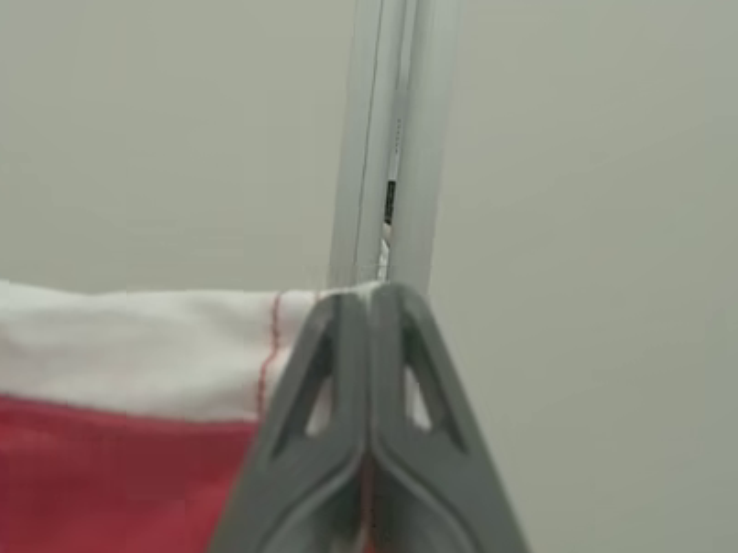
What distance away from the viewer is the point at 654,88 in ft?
2.086

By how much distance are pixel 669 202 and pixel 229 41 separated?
34.8cm

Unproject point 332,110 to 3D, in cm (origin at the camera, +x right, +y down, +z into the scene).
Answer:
(-2.8, -12.6, 67.6)

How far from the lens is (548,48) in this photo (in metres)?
0.647

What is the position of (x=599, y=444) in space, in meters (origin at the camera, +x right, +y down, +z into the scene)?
(0.163, 0.119, 0.648)

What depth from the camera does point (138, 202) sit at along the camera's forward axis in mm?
693

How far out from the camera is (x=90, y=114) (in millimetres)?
698

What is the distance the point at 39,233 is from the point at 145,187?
0.092 meters

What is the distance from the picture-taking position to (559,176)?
0.647 metres

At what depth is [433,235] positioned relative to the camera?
2.174 ft

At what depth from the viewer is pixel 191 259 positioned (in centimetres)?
68.8

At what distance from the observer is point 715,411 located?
2.090 ft

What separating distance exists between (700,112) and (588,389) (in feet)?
0.692

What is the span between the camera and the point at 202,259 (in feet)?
2.255

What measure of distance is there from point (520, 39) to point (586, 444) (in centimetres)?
29.6

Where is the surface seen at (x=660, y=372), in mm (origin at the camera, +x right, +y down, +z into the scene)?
(205, 67, 642)

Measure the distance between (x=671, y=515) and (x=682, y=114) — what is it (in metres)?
0.282

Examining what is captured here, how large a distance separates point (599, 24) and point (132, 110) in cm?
35.8
